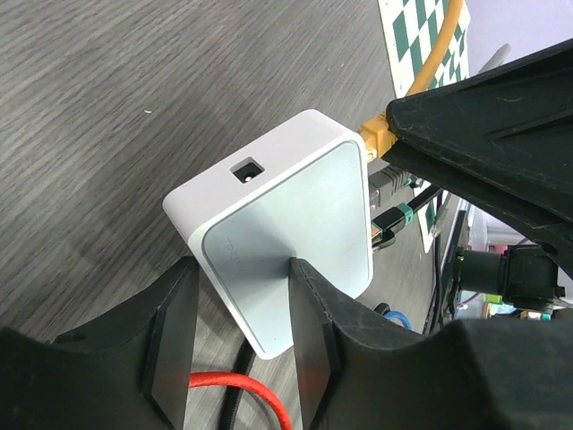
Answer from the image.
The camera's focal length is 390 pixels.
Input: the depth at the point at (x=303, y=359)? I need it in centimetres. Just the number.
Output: 10.4
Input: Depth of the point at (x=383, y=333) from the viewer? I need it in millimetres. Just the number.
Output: 76
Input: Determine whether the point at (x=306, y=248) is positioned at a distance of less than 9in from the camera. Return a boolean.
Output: True
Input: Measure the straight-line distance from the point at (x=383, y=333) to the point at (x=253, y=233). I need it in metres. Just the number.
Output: 0.062
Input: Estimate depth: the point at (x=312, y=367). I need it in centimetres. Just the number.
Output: 9.1
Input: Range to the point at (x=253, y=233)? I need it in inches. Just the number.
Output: 5.0
